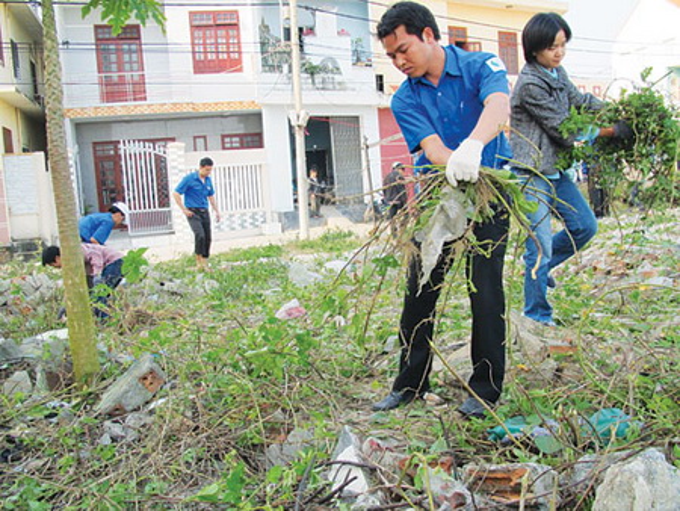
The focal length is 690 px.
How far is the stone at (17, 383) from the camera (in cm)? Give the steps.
Endpoints: (2, 386), (33, 386)
Physical size ≈ 15.1 cm
Apparent size = 33 - 2 = 31 px
Distance = focal length × physical size / apparent size = 690 × 15.1 / 31 = 336.1 cm
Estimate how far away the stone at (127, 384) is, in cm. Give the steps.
Endpoints: (97, 413), (155, 361)
Physical size ≈ 35.9 cm
Apparent size = √((155 - 97)² + (413 - 361)²) = 78 px
Distance = focal length × physical size / apparent size = 690 × 35.9 / 78 = 317.6 cm
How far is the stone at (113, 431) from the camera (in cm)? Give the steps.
Endpoints: (104, 430), (124, 430)
Physical size ≈ 8.6 cm
Apparent size = 124 - 104 = 20 px
Distance = focal length × physical size / apparent size = 690 × 8.6 / 20 = 296.7 cm
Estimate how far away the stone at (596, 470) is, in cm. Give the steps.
Endpoints: (559, 484), (629, 451)
Physical size ≈ 22.1 cm
Apparent size = √((629 - 559)² + (484 - 451)²) = 77 px
Distance = focal length × physical size / apparent size = 690 × 22.1 / 77 = 198.0 cm
